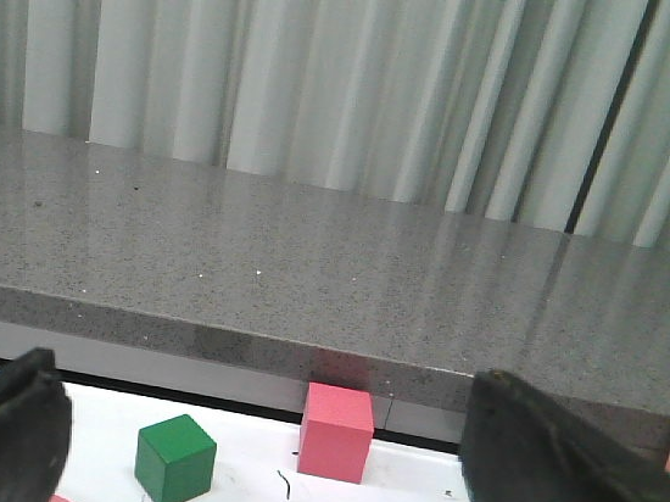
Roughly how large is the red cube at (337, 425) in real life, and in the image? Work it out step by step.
Real span ≈ 8.1 cm
Edges: (328, 476), (344, 389)
Span in the image = sqrt((344 - 328)^2 + (476 - 389)^2) = 88 px
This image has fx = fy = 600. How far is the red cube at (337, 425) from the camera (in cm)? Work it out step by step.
Depth = focal length * real span / span in the image = 600 * 8.1 / 88 = 55.2 cm
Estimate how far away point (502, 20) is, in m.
1.05
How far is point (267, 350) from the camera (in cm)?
58.9
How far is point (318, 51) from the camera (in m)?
1.11
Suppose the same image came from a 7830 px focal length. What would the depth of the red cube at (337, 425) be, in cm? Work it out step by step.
Depth = focal length * real span / span in the image = 7830 * 8.1 / 88 = 720.7 cm
